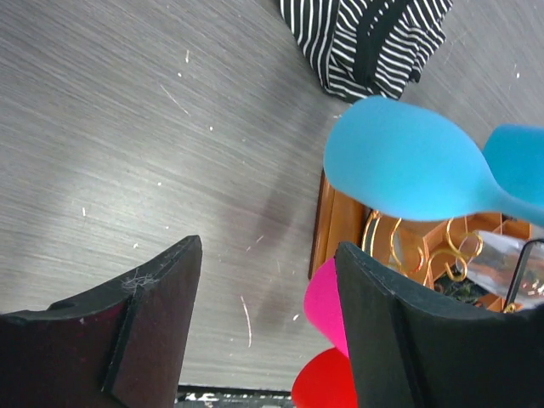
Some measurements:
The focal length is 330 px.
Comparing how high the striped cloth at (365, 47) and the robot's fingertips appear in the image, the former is higher.
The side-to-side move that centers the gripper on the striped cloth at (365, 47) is 10.3 cm right.
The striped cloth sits 36.0 cm from the camera.
